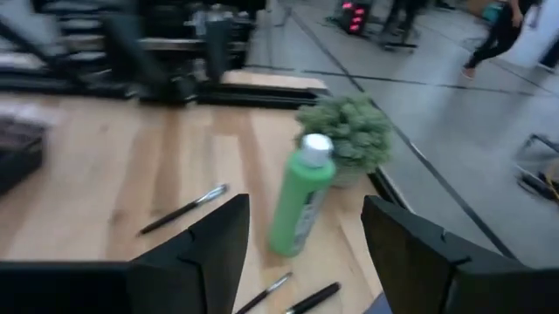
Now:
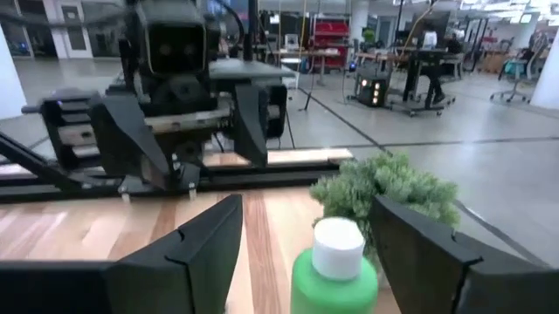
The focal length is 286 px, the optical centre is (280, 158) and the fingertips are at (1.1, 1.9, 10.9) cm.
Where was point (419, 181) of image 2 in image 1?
[370, 119]
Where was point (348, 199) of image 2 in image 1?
[320, 124]
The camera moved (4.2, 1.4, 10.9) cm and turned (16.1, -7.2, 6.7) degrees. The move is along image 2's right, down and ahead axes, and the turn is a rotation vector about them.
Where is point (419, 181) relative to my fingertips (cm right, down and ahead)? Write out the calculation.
Match in image 1: (370, 119)
Lens distortion: small
Corrected for the turn = (370, 119) rotated by (-16.1, 7.2, -6.7) degrees = (410, 187)
Parallax in x = 410 - 419 = -9 px, too small to triangulate
Estimated depth ~ 27.1 cm
Right of the camera = (x - centre x) * depth / focal length = (419 - 280) * 27.1 / 286 = 13.2 cm
Down from the camera = (y - centre y) * depth / focal length = (181 - 158) * 27.1 / 286 = 2.2 cm
From the fingertips = (right, down, depth) - fingertips = (13.2, 2.2, 27.1) - (1.1, 1.9, 10.9) = (12.1, 0.3, 16.2) cm
Would closing now pinch that exact spot? no
